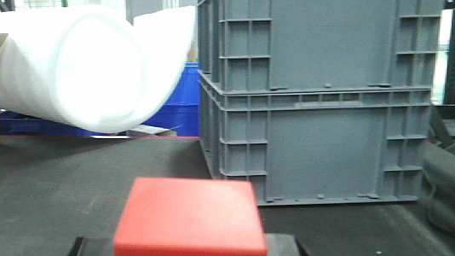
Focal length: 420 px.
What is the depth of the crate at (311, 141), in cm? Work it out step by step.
Physical size ≈ 22.6 cm
Edges: (308, 203), (315, 92)
Size in pixels = √((315 − 308)² + (203 − 92)²) = 111 px
Depth = focal length × physical size / size in pixels = 420 × 22.6 / 111 = 85.5 cm
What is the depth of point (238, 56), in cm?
78.3
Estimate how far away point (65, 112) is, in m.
1.226
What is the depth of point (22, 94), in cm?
128.1
